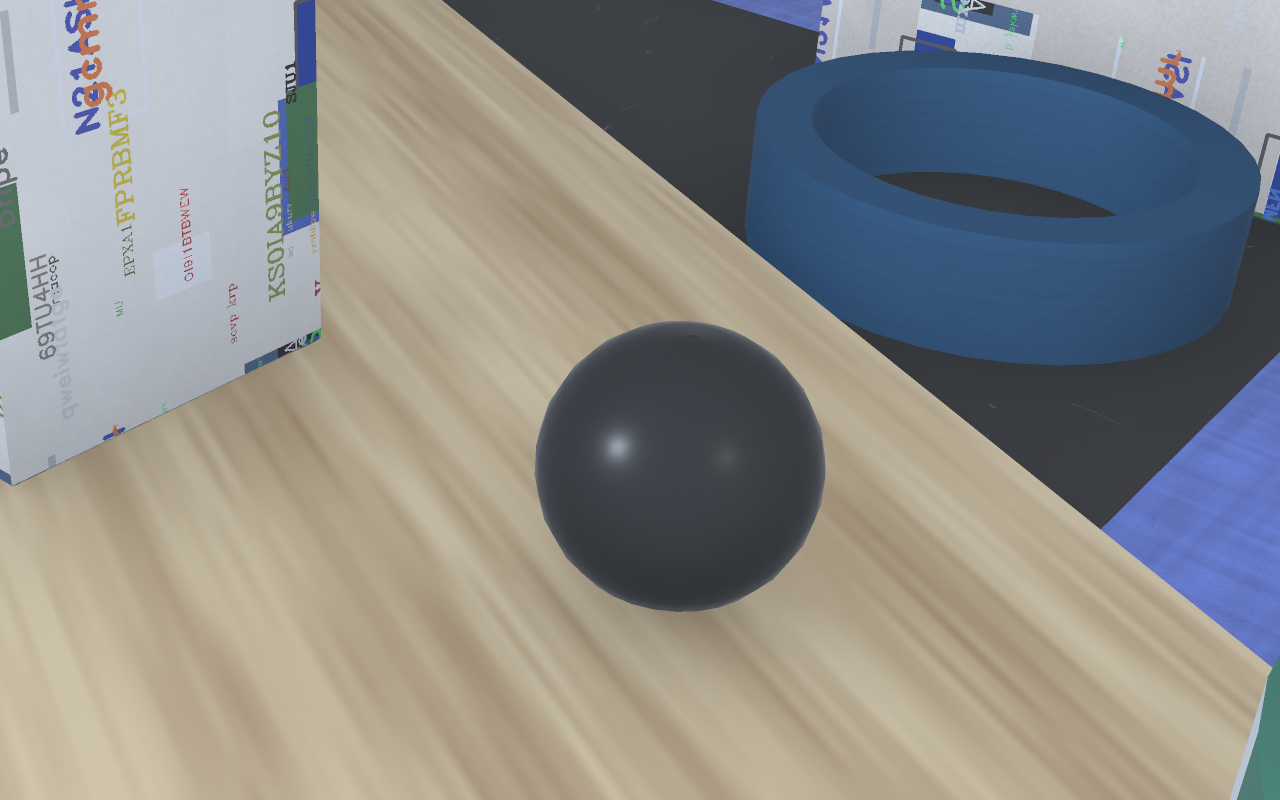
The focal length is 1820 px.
**How far from the camera would you say the ball at [680, 466] is in cm? No need to be exact.**
21 cm

**At what distance from the camera does the spot at [100, 754] appear in cm? No need to be exact.**
21 cm

**What is the true 3D distance from the ball at [680, 466] to the spot at [233, 793] in cm? No need to be exact.**
6 cm

**What depth does the camera see the spot at [337, 222] at in cm? No need to be exact.**
33 cm

**how far away is the spot at [330, 787] from the camera in this shot
Use cm. No need to be exact.**
20 cm

**what depth is the spot at [233, 793] at
Use cm. No need to be exact.**
20 cm

**is the camera less than 49 cm away from the spot at [179, 665]
(yes/no)**
yes

**In this picture, how far from the camera is the spot at [274, 315] in cm? No need to be exact.**
28 cm

